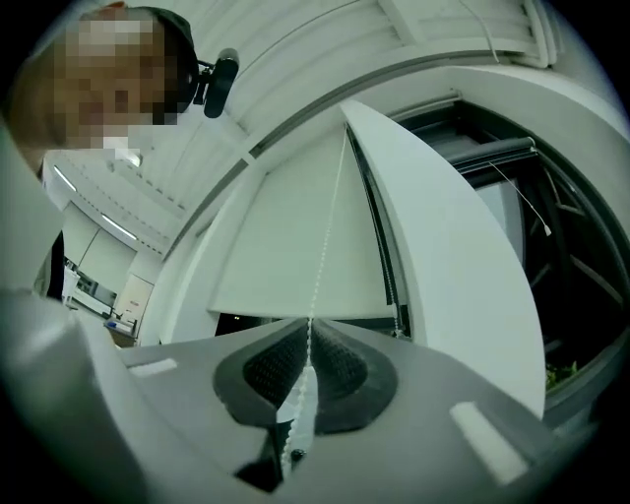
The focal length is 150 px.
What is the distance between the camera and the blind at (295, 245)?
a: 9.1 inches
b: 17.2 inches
b
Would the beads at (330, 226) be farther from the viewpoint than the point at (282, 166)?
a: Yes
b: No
b
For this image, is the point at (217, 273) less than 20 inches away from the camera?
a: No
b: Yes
a
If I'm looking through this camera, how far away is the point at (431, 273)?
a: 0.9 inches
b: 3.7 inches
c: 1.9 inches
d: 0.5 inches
b
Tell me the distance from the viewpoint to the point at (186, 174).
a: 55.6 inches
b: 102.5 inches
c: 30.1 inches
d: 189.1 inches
a
